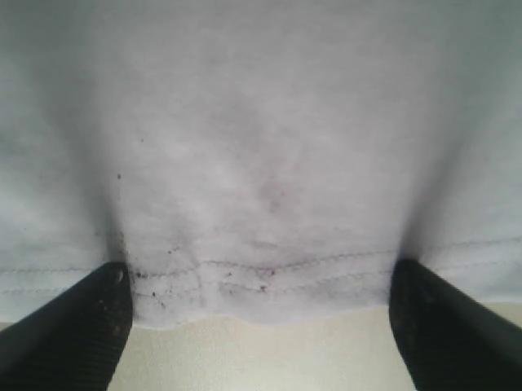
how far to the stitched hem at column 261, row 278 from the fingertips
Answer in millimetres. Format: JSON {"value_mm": 4}
